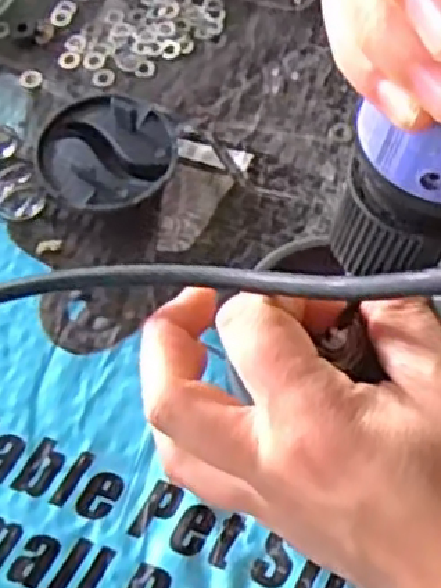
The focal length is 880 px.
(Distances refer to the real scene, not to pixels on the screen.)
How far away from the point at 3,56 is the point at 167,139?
0.100 meters

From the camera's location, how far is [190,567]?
0.302 meters

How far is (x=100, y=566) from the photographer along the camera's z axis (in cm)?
30.3

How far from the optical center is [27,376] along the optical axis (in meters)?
0.334

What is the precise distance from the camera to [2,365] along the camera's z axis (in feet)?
1.103

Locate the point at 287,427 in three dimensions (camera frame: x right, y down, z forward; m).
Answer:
(0.018, 0.036, 0.240)

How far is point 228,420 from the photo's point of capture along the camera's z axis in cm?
25.6

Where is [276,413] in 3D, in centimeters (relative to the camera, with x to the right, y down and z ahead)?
(1.5, 3.3, 24.1)

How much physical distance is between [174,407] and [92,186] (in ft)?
0.425

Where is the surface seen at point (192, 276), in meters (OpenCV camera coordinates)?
(-0.009, -0.005, 0.267)

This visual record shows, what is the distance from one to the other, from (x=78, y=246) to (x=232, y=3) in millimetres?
146

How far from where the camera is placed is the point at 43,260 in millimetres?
355

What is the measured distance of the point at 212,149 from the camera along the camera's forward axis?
0.377 metres

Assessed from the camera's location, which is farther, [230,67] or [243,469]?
[230,67]

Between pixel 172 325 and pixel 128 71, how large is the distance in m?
0.170

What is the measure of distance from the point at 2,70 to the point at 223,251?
143 millimetres

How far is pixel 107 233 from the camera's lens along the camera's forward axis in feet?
1.172

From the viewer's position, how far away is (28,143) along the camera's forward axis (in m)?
0.381

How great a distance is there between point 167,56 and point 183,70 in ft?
0.037
